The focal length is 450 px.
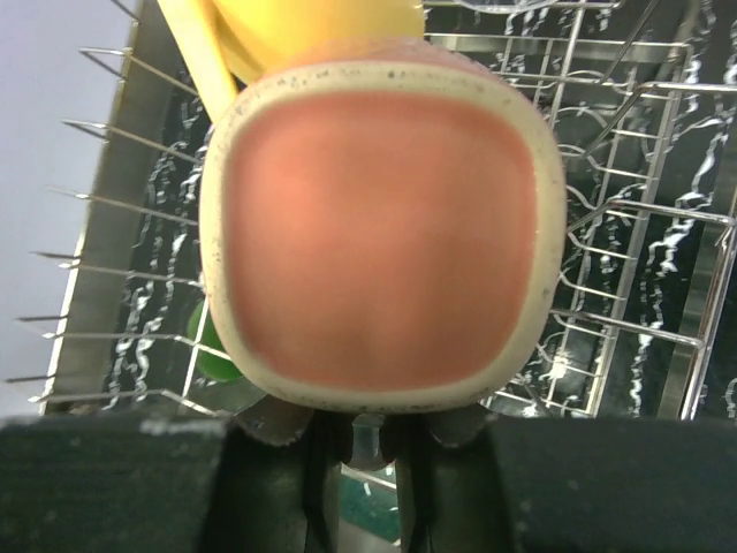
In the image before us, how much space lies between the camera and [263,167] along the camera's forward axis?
7.6cm

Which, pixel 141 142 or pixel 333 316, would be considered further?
pixel 141 142

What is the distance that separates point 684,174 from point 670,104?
0.07 meters

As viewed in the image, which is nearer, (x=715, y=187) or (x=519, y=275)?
(x=519, y=275)

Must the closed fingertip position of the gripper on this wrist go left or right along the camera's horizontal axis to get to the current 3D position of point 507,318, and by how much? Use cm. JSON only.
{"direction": "right", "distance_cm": 2.5}

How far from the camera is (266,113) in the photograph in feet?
0.24

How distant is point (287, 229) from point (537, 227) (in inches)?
1.65

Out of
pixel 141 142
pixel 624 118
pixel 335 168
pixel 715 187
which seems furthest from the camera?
pixel 624 118

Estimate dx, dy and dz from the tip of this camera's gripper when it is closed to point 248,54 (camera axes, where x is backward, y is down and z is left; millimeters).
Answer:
(0, -95, 40)

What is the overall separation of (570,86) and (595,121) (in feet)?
0.16

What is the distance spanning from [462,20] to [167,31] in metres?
0.41

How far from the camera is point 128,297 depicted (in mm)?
680

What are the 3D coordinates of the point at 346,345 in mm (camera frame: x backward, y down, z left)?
(-80, 11, 5)

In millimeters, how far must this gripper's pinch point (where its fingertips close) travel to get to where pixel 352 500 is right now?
422

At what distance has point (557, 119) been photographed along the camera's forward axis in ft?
1.60

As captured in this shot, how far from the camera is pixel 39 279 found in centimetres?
66.3

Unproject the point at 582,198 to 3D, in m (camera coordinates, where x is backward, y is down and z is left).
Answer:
(-0.474, -0.087, -0.221)

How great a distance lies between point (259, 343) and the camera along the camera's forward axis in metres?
0.08

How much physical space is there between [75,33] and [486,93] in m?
0.76

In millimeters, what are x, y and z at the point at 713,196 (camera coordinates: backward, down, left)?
(-435, -83, -332)

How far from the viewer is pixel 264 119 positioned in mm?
75

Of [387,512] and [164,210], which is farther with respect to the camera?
[164,210]

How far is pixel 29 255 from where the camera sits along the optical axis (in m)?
0.64

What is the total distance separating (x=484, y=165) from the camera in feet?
0.24

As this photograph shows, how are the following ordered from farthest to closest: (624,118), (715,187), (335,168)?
(624,118), (715,187), (335,168)

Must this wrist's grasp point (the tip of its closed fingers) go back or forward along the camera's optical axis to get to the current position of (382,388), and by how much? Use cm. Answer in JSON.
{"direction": "back", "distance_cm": 6.8}

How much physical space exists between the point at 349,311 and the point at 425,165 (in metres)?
0.03
